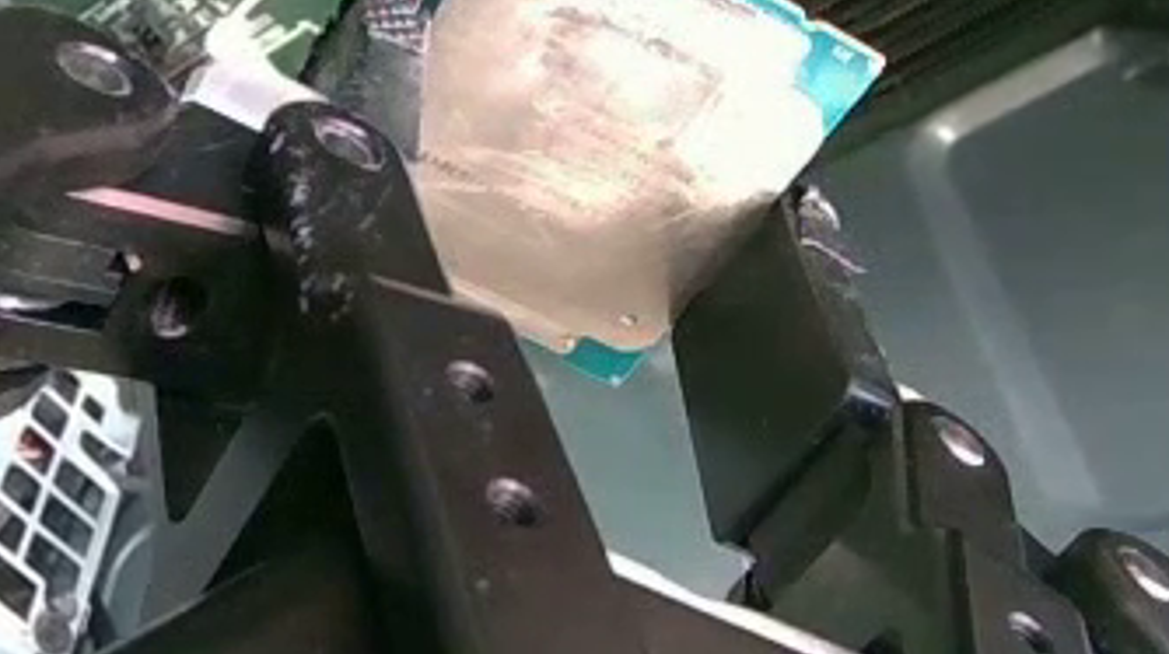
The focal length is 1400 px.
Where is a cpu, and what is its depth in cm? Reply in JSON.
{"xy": [642, 127], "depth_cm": 14.0}
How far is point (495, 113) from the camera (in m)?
0.14
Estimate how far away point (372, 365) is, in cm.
8.6
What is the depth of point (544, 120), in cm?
14.0
